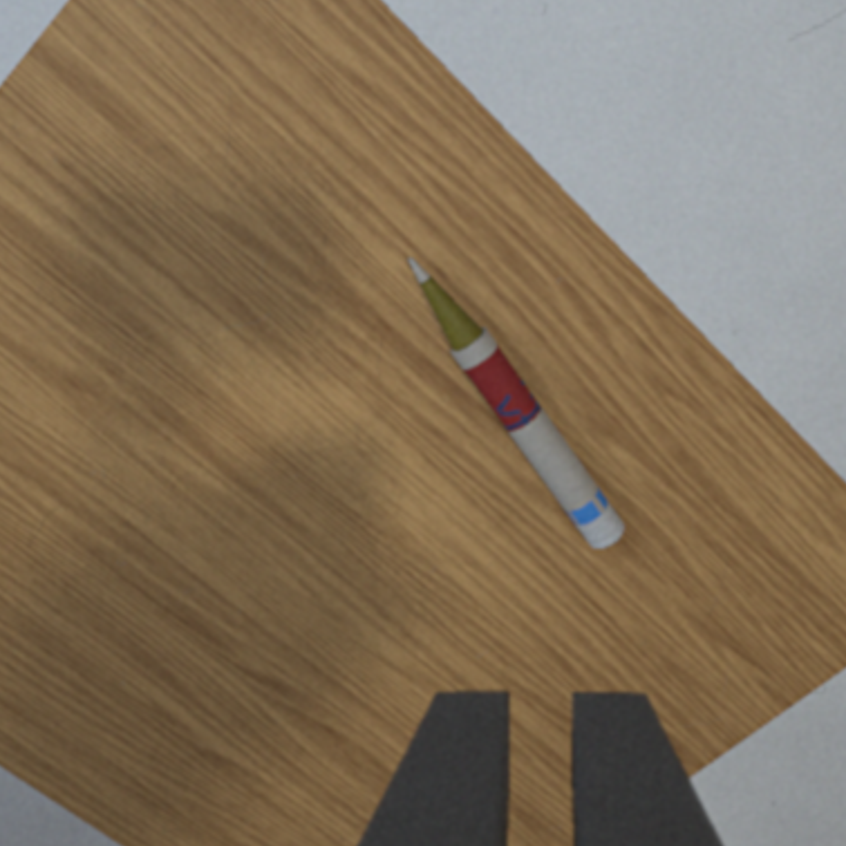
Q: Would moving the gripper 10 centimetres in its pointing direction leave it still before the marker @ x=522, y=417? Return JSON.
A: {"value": true}
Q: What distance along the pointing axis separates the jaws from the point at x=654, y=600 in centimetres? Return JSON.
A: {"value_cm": 24.4}
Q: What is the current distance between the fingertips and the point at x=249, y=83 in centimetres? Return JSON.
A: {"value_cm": 26.6}
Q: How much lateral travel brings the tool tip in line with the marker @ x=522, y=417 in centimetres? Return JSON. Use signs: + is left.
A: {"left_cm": 0.7}
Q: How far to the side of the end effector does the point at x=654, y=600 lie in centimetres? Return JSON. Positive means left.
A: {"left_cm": -4.6}
